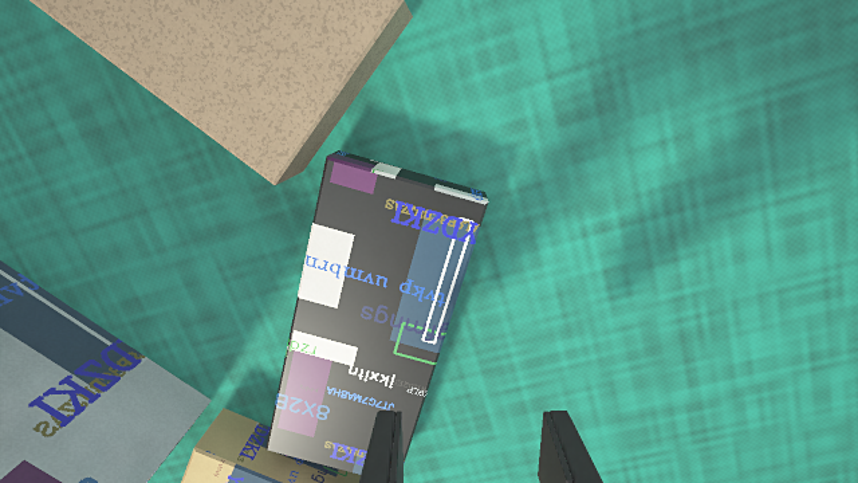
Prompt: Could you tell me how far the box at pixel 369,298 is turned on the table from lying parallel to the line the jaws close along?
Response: 74 degrees

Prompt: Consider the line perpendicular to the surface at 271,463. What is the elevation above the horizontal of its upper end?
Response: 0 degrees

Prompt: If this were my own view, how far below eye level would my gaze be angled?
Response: 73 degrees

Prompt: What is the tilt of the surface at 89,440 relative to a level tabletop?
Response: 90 degrees

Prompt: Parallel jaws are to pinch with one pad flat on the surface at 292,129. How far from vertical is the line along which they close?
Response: 0 degrees

